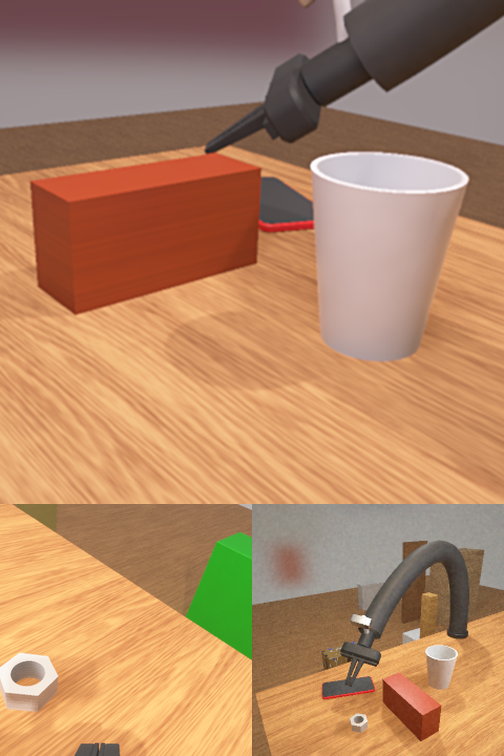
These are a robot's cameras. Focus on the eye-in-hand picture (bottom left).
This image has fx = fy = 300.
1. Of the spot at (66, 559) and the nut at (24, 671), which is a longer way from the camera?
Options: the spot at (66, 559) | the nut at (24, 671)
the spot at (66, 559)
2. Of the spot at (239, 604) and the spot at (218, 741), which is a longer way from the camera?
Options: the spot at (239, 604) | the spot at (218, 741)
the spot at (239, 604)
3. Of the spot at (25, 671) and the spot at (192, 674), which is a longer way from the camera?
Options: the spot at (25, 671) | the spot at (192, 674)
the spot at (192, 674)
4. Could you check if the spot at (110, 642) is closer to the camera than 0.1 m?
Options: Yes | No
No
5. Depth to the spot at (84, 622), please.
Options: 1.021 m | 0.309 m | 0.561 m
0.309 m
